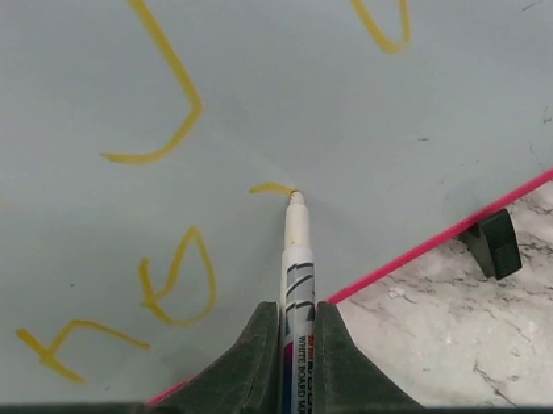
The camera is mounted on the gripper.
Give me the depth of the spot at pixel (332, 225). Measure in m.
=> Approximately 0.198 metres
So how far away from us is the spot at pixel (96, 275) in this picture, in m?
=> Approximately 0.180 metres
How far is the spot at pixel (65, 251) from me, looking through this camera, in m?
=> Approximately 0.170 metres
